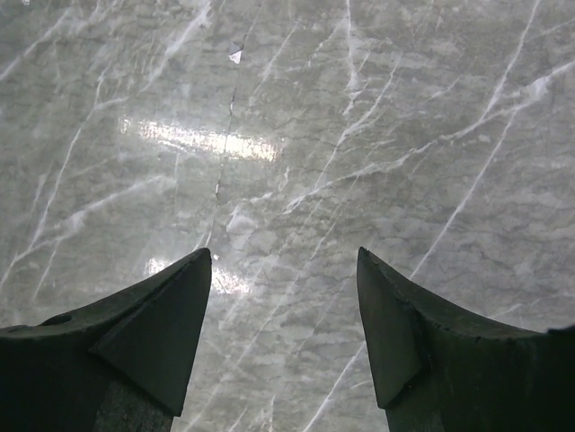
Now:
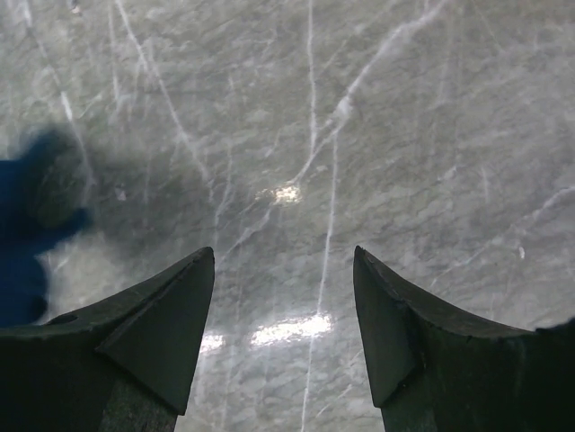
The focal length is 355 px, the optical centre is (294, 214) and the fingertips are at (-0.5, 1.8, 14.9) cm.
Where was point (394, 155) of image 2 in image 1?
[563, 161]
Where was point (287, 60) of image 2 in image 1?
[507, 4]
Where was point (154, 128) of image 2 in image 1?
out of view
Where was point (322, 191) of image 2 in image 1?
[473, 162]
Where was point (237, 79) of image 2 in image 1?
out of view
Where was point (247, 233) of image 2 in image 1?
[370, 169]
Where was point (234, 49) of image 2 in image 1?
out of view
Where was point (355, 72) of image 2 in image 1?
[569, 56]
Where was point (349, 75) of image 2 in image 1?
[562, 56]
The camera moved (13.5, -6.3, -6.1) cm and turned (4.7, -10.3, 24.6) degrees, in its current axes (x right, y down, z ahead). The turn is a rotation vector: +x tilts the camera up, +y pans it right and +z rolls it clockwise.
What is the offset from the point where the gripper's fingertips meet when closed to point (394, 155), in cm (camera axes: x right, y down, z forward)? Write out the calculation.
In image 1: (563, 161)
Lens distortion: small
With the camera's turn undone = (563, 161) rotated by (-4.7, 10.3, -24.6) degrees = (619, 47)
Disparity in x = 619 - 394 = 225 px
Pixels from centre = 619 - 294 = 325 px
Depth = (focal length · move right - pixels from centre · move ahead) / disparity = (355 · 13.5 - 325 · (-6.1)) / 225 = (4792.5 - (-1982.5)) / 225 = 6775 / 225 = 30.1 cm
Right of the camera = (x - centre x) · depth / focal length = (394 - 294) · 30.1 / 355 = 8.5 cm
Down from the camera = (y - centre y) · depth / focal length = (155 - 214) · 30.1 / 355 = -5.0 cm
Offset = (right, down, depth) - fingertips = (8.5, -5.0, 30.1) - (-0.5, 1.8, 14.9) = (9.0, -6.8, 15.2) cm
Would the fingertips close on that exact spot? no
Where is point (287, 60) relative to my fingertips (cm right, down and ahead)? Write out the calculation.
In image 1: (507, 4)
Lens distortion: small
With the camera's turn undone = (507, 4) rotated by (-4.7, 10.3, -24.6) degrees = (474, -63)
Disparity in x = 474 - 287 = 187 px
Pixels from centre = 474 - 294 = 180 px
Depth = (focal length · move right - pixels from centre · move ahead) / disparity = (355 · 13.5 - 180 · (-6.1)) / 187 = (4792.5 - (-1098)) / 187 = 5890.5 / 187 = 31.5 cm
Right of the camera = (x - centre x) · depth / focal length = (287 - 294) · 31.5 / 355 = -0.6 cm
Down from the camera = (y - centre y) · depth / focal length = (60 - 214) · 31.5 / 355 = -13.7 cm
Offset = (right, down, depth) - fingertips = (-0.6, -13.7, 31.5) - (-0.5, 1.8, 14.9) = (-0.1, -15.5, 16.6) cm
Would the fingertips close on that exact spot? no
